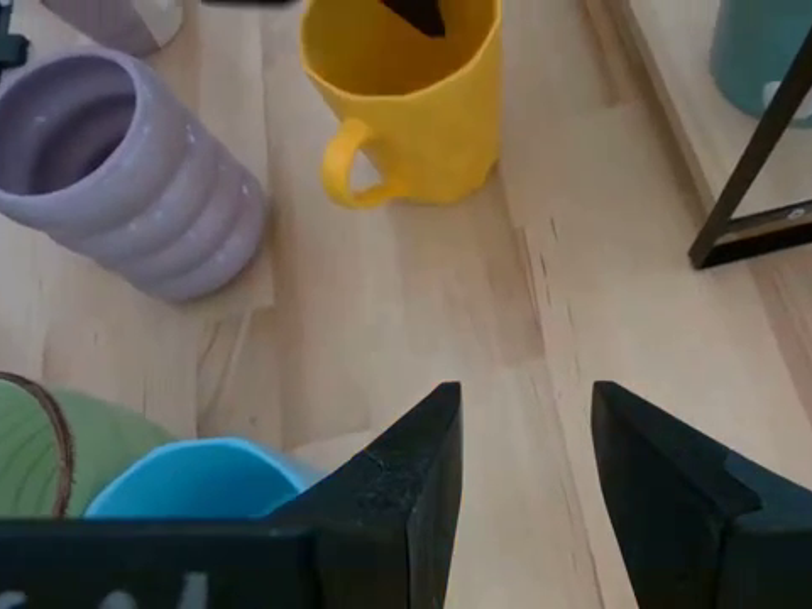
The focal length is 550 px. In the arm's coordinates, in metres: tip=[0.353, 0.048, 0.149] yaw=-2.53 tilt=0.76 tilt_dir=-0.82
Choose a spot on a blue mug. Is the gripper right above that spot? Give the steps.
Blue mug: at (750, 51)
Going straight down, the gripper lands at: (551, 479)
Gap right in the picture ~ 0.095 m
Gap up in the picture ~ 0.168 m
Picture right, in the arm's axes = (cos(yaw), sin(yaw)) = (cos(-2.53), sin(-2.53)) = (-0.819, -0.574)
Picture up, in the arm's axes = (-sin(yaw), cos(yaw)) = (0.574, -0.819)
Move = gap right * picture right + gap up * picture up = 0.095 * (-0.819, -0.574) + 0.168 * (0.574, -0.819) = (0.019, -0.192) m
Goal = tip + move = (0.353, 0.048) + (0.019, -0.192) = (0.372, -0.144) m
Distance to move = sqrt(0.019**2 + (-0.192)**2) = 0.193 m
Lined up (within 0.02 m)? 0.193 >= 0.02, so no
